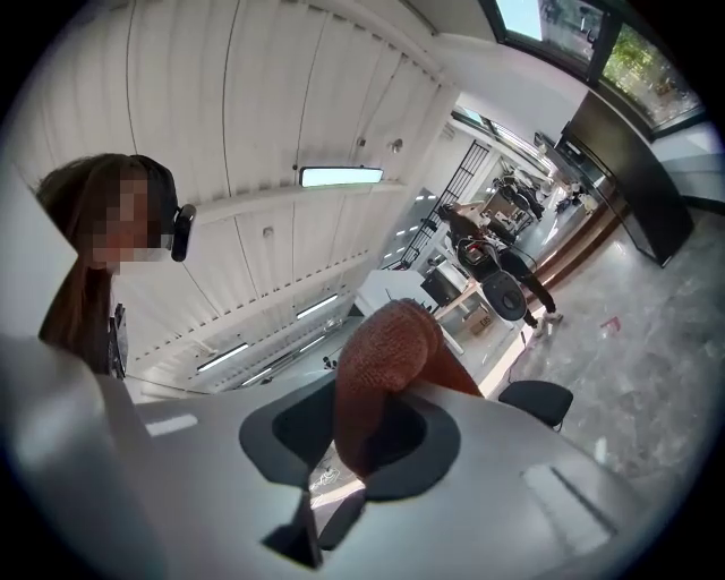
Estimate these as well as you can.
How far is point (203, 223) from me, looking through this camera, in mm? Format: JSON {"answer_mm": 1241}
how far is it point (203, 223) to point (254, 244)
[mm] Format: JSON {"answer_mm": 851}
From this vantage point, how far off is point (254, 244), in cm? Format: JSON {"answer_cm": 209.0}
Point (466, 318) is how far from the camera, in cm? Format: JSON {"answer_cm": 271.2}
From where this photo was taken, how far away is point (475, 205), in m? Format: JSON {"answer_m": 1.416}
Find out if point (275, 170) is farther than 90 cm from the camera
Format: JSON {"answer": true}
